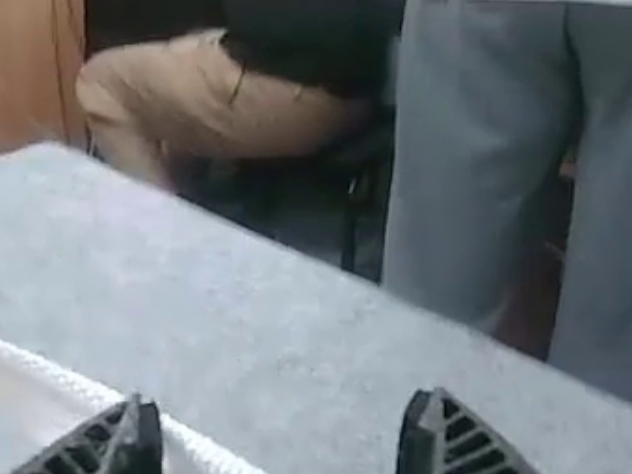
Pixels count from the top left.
### Where along the depth axis is pixel (300, 437), counting from the camera in cm?
Estimated at 41cm.

### depth of pixel (415, 80)
In cm, please.
I'd estimate 77cm.

### Tell me the distance from the viewpoint to pixel (605, 142). In cm, please.
Its depth is about 70cm.

### Compute the depth of pixel (523, 473) in camera coordinates. In cm, please.
It's 11cm away.

### What's the distance to pixel (60, 207) from the camera position in cm?
Approximately 58cm.

### How far away from the viewer does pixel (335, 417) sit in cm?
I'd say 43cm.

